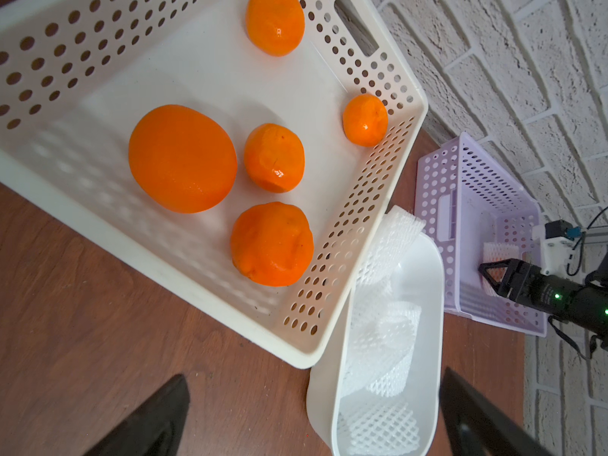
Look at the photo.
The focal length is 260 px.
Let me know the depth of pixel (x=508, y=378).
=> 20.8 inches.
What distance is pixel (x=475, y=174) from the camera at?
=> 18.3 inches.
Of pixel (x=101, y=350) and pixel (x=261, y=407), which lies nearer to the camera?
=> Pixel (x=101, y=350).
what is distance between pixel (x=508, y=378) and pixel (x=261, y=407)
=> 22.8 inches.
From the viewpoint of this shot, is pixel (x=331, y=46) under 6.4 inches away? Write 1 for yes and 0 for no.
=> 0
